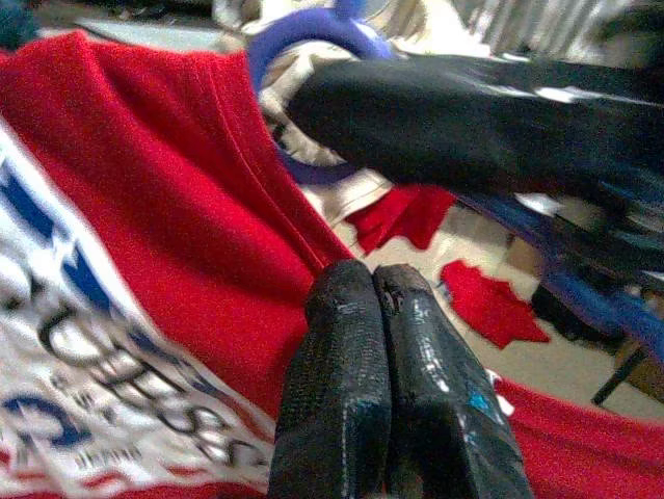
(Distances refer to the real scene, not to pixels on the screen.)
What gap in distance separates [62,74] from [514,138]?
0.105m

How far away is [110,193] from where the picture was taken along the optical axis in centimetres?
11.2

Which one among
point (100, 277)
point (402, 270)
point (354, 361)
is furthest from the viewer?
point (100, 277)

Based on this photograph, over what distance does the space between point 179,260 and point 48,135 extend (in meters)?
0.045

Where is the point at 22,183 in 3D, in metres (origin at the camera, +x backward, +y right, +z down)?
(-0.113, -0.083, -0.018)

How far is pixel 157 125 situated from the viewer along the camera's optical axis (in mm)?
103

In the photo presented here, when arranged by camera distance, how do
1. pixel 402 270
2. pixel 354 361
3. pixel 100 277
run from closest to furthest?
pixel 354 361
pixel 402 270
pixel 100 277

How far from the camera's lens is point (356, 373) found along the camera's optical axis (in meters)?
0.059

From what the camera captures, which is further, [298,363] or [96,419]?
[96,419]

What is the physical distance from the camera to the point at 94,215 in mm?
116

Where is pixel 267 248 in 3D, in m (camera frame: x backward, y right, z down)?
(-0.107, -0.017, 0.000)

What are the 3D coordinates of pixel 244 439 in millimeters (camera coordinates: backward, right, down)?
(-147, -31, 66)

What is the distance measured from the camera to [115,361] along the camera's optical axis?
0.136 m

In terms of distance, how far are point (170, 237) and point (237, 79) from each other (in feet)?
0.147

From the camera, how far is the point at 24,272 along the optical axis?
12.2 centimetres

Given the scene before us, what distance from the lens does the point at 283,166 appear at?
102mm

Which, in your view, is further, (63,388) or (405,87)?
(63,388)

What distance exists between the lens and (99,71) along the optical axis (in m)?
0.100

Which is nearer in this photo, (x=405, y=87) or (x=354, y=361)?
(x=354, y=361)

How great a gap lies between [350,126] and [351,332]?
0.047 meters

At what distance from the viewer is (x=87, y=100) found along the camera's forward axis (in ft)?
0.333

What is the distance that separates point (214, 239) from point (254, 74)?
41mm

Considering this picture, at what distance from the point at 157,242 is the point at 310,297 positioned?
58mm
